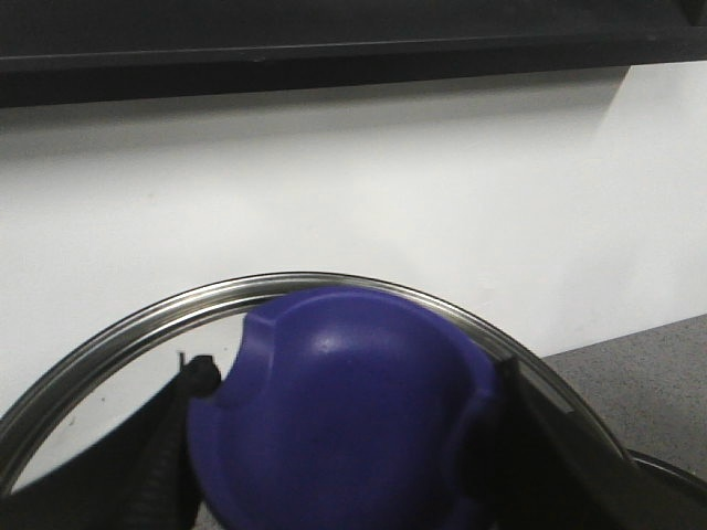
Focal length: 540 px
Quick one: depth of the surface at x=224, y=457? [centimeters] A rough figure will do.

Roughly 9 cm.

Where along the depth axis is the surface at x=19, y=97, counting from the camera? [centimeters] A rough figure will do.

Roughly 24 cm.

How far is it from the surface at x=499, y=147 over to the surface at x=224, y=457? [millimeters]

Roughly 370 mm.

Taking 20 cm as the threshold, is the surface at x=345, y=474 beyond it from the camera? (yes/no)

No.

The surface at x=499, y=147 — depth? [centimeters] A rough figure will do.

Roughly 42 cm.

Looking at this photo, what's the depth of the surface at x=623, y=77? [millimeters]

Roughly 431 mm.

